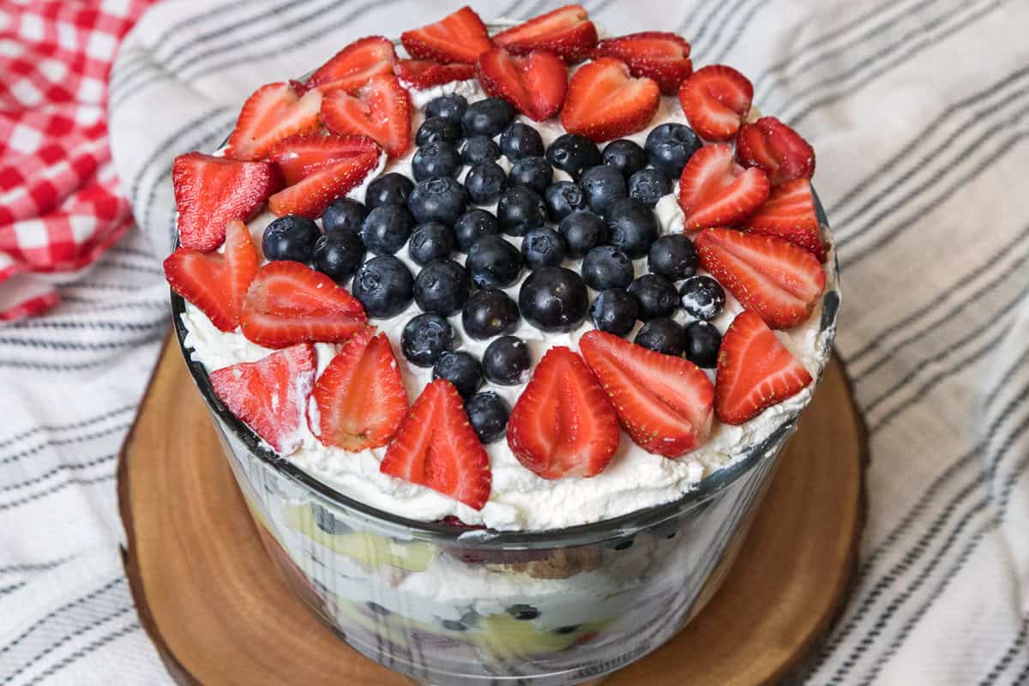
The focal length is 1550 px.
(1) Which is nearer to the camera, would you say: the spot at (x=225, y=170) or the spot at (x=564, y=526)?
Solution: spot at (x=564, y=526)
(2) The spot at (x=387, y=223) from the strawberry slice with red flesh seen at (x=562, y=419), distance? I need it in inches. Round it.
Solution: 3
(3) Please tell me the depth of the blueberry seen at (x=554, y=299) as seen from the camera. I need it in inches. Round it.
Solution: 18
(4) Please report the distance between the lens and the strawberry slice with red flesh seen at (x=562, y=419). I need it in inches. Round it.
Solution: 17
